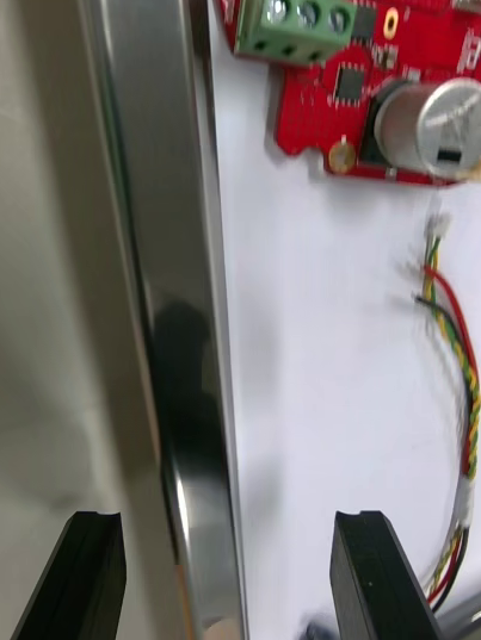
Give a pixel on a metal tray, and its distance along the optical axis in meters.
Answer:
(150, 215), 0.059 meters

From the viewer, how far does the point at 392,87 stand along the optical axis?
0.090 metres

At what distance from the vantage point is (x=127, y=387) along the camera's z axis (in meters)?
0.103

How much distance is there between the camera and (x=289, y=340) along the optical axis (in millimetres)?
118

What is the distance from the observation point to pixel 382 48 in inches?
3.43

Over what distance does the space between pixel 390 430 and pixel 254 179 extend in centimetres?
9.6

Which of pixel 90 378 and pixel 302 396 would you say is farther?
pixel 302 396

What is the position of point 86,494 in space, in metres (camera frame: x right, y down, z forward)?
(-0.036, 0.040, 0.110)

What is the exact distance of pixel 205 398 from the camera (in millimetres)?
76

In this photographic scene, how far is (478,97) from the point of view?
0.078m

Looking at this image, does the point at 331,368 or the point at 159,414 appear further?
the point at 331,368

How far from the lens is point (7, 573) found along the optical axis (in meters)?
0.109

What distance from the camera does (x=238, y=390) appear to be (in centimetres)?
11.7

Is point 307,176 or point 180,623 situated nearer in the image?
point 307,176

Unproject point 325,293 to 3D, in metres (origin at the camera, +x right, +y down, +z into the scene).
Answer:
(0.021, -0.007, 0.117)

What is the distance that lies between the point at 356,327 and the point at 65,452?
0.078 metres

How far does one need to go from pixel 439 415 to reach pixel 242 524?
7.5 cm

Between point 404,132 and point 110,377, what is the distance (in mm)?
75
